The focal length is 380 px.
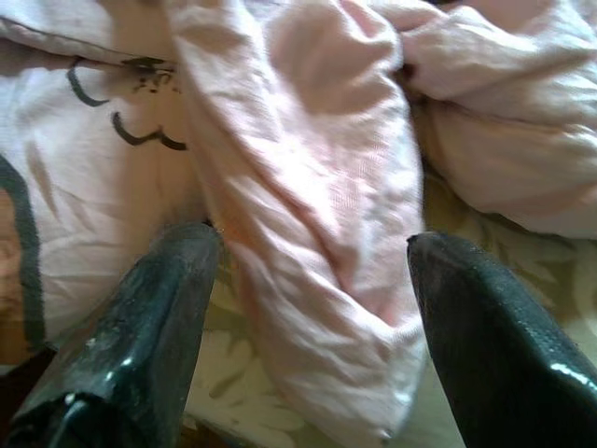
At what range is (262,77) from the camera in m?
0.14

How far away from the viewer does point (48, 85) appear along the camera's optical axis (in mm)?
197

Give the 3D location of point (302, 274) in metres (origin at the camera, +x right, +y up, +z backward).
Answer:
(0.002, -0.018, -0.128)

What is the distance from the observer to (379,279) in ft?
0.46

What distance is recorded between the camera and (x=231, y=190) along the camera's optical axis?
0.13 meters

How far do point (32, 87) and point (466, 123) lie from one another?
21.8 cm

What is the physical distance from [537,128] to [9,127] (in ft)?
0.80

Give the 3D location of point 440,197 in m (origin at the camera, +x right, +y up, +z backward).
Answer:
(0.079, 0.013, -0.204)

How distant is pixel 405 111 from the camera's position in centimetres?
15.3

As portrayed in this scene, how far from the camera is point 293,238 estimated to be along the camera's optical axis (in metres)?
0.13

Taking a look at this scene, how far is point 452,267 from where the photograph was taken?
7.7 centimetres

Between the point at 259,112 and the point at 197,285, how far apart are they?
0.257 feet

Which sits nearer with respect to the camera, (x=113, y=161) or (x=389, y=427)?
(x=389, y=427)

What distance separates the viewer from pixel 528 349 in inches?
2.22

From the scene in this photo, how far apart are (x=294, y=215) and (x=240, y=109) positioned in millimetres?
43

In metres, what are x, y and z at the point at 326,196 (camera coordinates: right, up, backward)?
(0.011, 0.009, -0.133)

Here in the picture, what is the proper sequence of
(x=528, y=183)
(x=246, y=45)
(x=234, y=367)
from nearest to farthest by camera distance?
1. (x=246, y=45)
2. (x=528, y=183)
3. (x=234, y=367)

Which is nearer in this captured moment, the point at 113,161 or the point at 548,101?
the point at 548,101

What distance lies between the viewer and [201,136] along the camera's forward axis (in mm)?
142

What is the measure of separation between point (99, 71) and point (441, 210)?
0.20 metres

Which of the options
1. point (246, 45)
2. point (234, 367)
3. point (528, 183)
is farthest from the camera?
point (234, 367)

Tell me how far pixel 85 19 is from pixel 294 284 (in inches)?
7.47

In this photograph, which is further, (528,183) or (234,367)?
(234,367)
